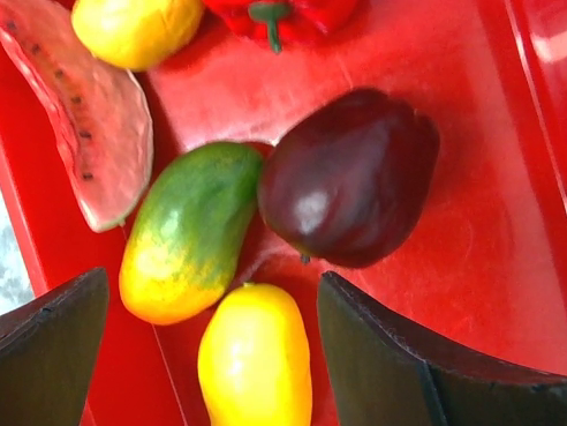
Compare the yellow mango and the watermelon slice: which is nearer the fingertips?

yellow mango

